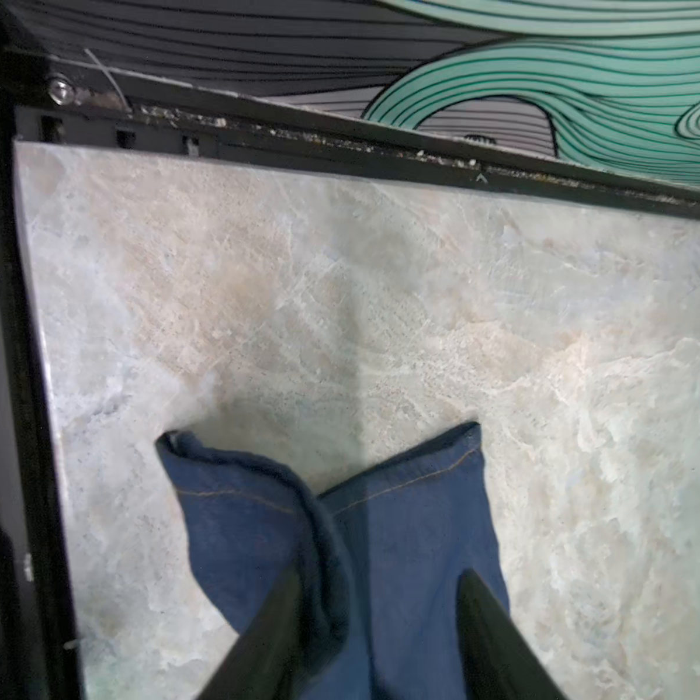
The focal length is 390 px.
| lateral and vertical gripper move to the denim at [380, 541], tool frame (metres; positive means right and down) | [0.001, 0.121] |
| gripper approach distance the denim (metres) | 0.110 |
